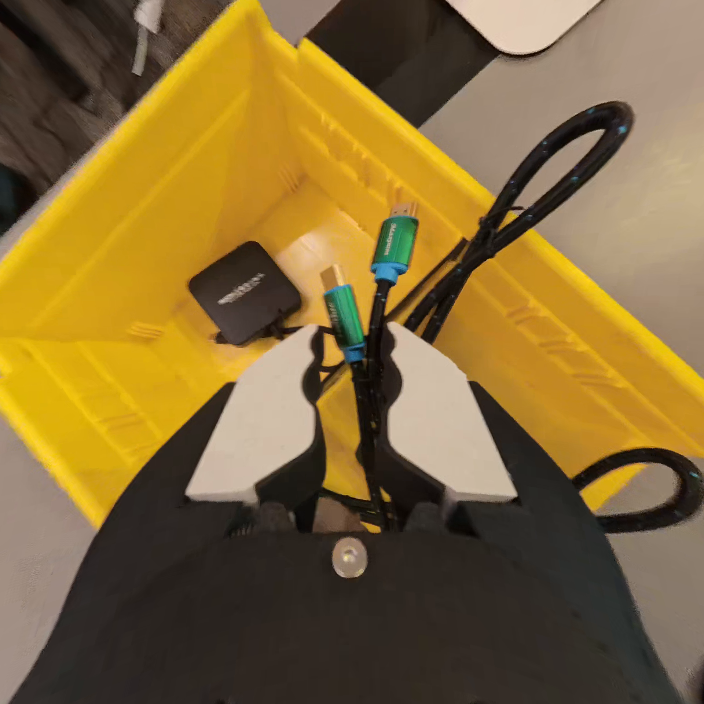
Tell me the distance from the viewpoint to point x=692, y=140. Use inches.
7.9 in
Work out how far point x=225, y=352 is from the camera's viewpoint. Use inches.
9.1 in
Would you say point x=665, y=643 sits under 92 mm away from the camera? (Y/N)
N
